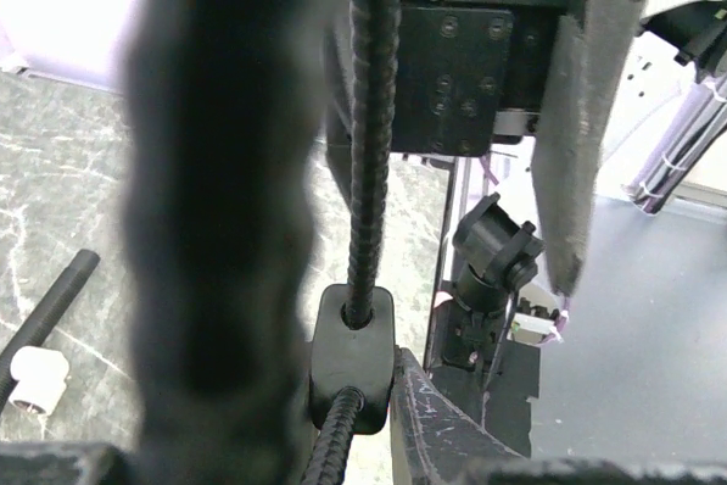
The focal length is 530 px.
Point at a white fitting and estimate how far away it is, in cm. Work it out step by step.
Location: (38, 368)
Edge pixels: (30, 412), (43, 349)
Size in the image = √((43 − 30)² + (412 − 349)²) = 64 px
Real size ≈ 5.9 cm
Distance from the camera = focal length × real size / size in the image = 530 × 5.9 / 64 = 48.9 cm
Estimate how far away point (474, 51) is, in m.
0.165
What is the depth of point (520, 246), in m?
0.506
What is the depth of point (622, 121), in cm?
46.4
